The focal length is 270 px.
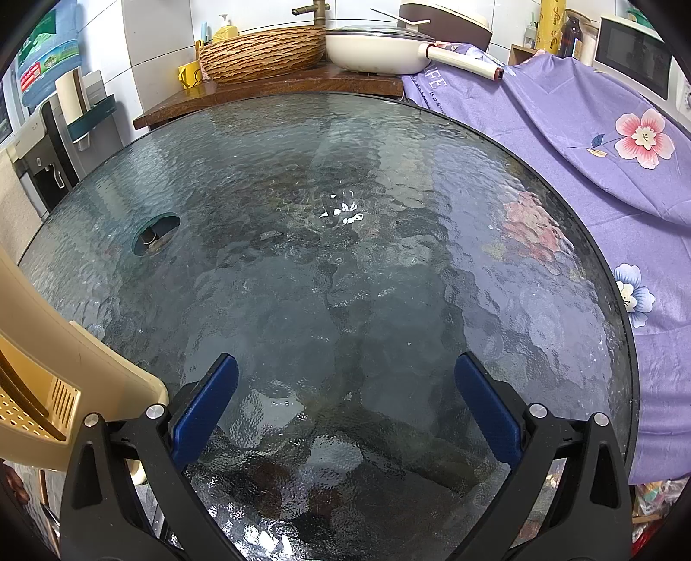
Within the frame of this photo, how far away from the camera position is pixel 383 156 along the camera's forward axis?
0.771 ft

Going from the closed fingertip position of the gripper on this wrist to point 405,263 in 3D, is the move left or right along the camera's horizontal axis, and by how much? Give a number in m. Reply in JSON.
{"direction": "right", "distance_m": 0.034}

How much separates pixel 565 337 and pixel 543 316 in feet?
0.07

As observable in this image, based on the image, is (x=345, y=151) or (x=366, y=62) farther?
(x=366, y=62)

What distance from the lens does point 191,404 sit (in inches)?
2.76

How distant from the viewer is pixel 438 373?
0.377 feet

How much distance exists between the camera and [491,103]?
1.371 ft

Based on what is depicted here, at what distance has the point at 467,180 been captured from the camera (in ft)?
0.70

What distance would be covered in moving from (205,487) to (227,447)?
0.03m

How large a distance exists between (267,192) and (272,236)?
0.05 metres

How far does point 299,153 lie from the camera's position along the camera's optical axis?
0.784 ft

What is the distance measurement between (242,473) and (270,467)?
0.044 feet

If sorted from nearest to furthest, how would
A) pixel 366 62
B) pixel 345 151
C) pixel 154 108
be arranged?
pixel 345 151 < pixel 366 62 < pixel 154 108

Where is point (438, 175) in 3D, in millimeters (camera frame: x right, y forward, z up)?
(83, 215, 92)

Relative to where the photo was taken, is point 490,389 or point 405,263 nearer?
point 490,389

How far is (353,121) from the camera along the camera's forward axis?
0.971ft

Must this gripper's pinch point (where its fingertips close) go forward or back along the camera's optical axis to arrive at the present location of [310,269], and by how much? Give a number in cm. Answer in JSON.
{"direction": "forward", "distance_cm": 2.3}

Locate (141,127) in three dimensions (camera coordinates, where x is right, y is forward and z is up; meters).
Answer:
(-0.628, 0.536, 0.467)

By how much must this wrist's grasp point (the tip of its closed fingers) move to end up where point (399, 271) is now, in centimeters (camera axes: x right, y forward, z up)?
(3.0, 2.2, 4.1)

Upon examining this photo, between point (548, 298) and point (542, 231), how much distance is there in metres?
0.07

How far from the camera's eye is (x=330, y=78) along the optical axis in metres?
0.49

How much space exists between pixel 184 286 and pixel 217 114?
383 millimetres

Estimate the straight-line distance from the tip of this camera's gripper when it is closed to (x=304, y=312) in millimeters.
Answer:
30

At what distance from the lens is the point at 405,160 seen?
0.759 ft

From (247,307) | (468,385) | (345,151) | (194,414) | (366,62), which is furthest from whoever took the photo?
(366,62)

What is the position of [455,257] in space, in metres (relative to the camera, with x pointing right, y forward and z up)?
(0.069, 0.158, 0.013)

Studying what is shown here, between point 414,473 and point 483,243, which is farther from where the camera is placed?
point 483,243
